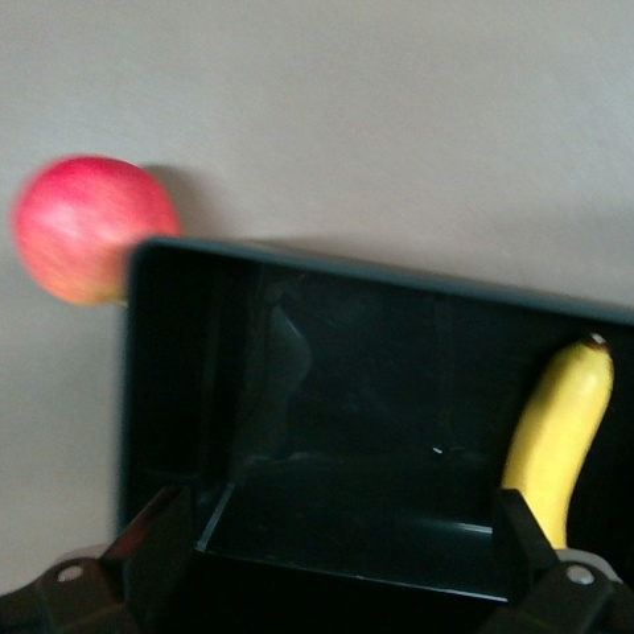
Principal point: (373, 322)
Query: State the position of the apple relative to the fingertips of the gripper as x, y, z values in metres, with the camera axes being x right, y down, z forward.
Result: -0.125, -0.114, 0.073
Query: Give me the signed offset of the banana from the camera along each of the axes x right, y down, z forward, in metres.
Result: 0.109, 0.045, 0.286
